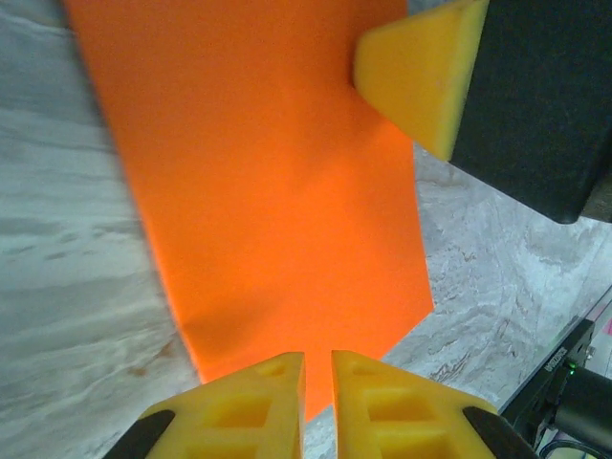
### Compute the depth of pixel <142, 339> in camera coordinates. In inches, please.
3.5 in

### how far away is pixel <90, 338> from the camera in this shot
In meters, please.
0.081 m

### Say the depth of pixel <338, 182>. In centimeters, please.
11.6 cm

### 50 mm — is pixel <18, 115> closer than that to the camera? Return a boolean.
false

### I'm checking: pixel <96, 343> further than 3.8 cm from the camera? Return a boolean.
true

